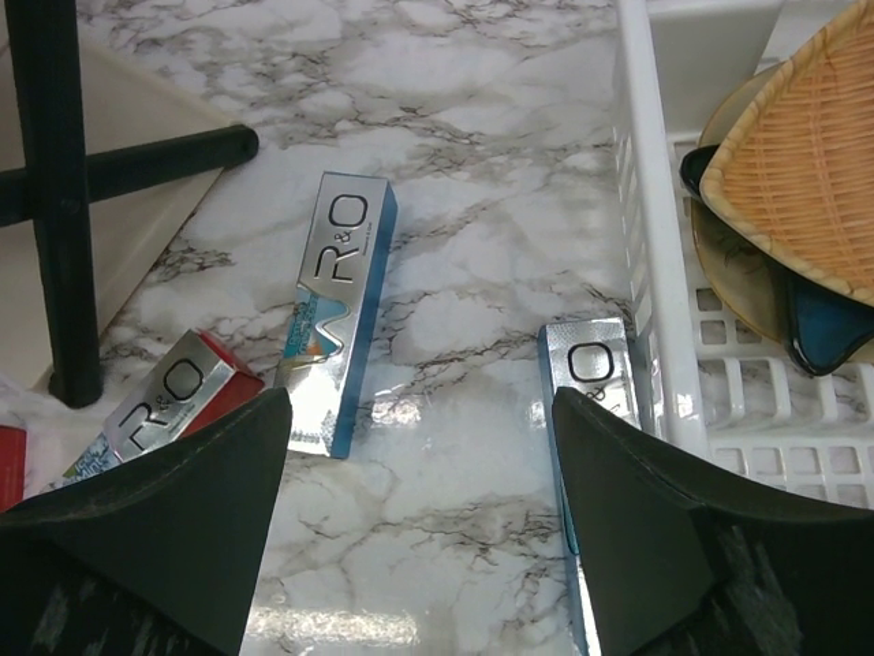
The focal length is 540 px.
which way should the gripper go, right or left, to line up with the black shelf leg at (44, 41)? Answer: Left
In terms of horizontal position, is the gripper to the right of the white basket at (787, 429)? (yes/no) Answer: No
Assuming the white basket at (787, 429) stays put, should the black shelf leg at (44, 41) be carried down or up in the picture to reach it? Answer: Down
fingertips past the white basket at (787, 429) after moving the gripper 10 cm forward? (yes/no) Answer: Yes
